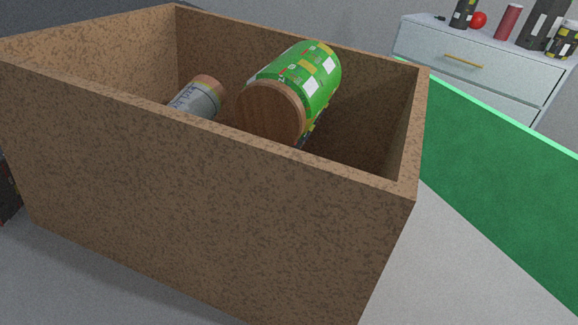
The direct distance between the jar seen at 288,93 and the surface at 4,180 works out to 363 mm.
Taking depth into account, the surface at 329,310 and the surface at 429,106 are 624 mm apart.
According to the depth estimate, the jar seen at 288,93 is 311 mm from the camera.
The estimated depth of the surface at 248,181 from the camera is 258 mm.
